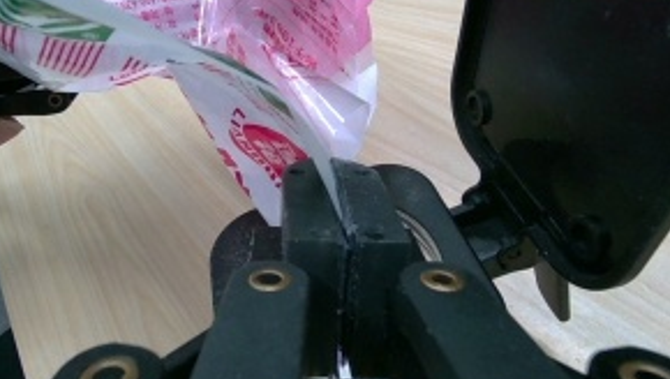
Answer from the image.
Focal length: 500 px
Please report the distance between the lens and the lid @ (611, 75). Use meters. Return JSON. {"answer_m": 0.095}
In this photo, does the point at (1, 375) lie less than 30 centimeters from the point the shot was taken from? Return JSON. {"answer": false}
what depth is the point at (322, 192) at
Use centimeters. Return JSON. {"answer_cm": 9.4}
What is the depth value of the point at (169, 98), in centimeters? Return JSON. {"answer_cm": 38.2}
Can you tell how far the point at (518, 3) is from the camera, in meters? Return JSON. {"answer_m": 0.118}
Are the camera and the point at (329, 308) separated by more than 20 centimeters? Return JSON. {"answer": false}
